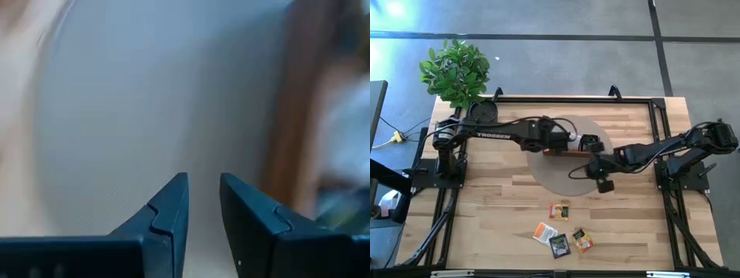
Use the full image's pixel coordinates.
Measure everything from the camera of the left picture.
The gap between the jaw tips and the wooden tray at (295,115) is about 10 cm.
